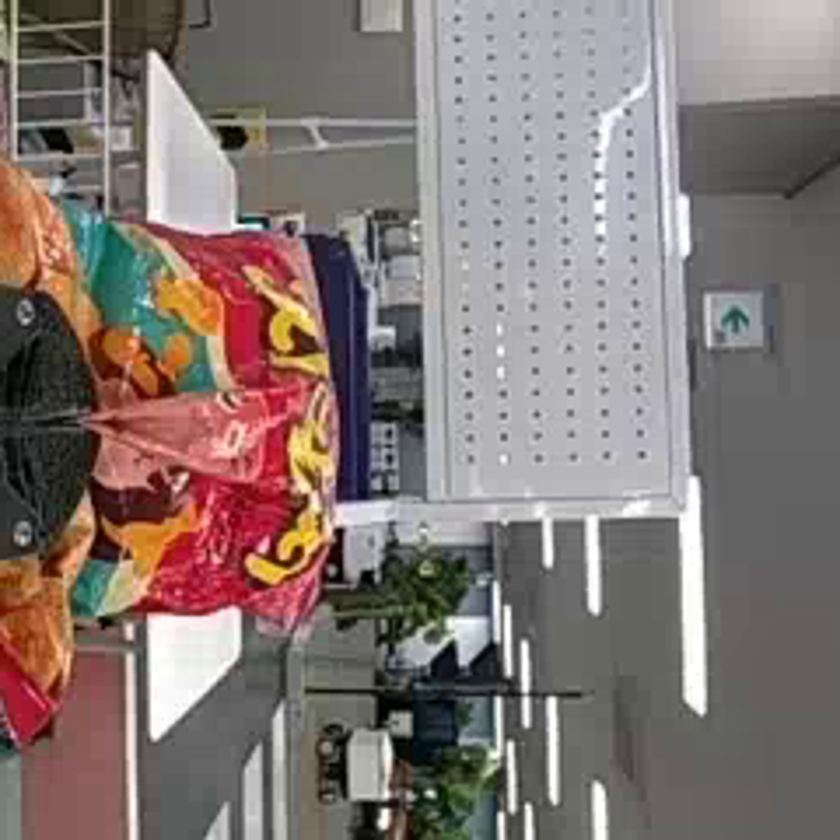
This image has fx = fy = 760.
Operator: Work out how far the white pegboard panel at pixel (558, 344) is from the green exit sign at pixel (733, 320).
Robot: 113.6 in
